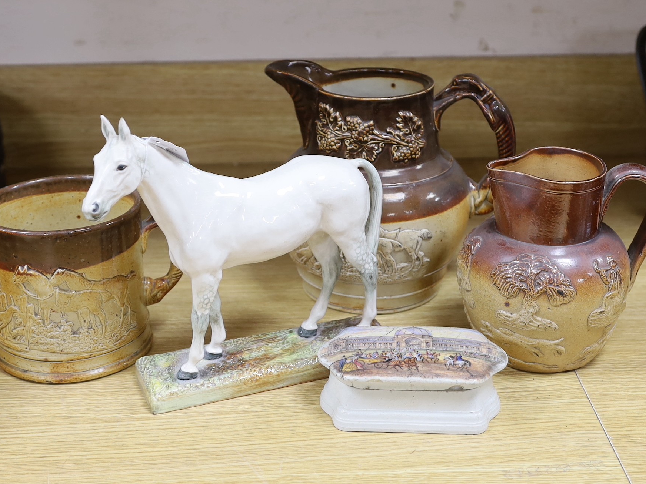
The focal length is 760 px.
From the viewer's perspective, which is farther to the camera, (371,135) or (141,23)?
(141,23)

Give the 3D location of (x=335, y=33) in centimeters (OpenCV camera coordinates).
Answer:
(2, -29, 105)

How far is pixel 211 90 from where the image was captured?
3.47ft

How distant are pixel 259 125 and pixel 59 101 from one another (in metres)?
0.28

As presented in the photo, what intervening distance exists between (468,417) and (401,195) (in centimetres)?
23

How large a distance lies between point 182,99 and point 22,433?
0.58 metres

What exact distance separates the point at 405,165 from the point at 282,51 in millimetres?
392

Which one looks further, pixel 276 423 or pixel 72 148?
pixel 72 148

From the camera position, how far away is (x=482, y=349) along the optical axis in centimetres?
62

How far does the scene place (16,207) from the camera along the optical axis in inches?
28.0

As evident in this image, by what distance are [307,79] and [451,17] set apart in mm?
382

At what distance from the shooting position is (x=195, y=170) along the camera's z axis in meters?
0.61

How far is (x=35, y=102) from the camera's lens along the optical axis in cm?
106

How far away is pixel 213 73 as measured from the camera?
1.05 m

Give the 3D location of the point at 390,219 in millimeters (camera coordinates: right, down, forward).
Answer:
(65, -21, 729)

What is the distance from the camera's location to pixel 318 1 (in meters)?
1.03

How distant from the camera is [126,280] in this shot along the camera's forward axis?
67cm

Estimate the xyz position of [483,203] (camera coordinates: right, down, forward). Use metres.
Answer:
(0.17, -0.04, 0.81)

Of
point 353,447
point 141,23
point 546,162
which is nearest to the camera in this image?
point 353,447

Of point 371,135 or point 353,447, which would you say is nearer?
point 353,447

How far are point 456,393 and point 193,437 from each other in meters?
0.21

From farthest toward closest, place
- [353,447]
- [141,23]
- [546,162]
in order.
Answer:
1. [141,23]
2. [546,162]
3. [353,447]

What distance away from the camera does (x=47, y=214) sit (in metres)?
0.73
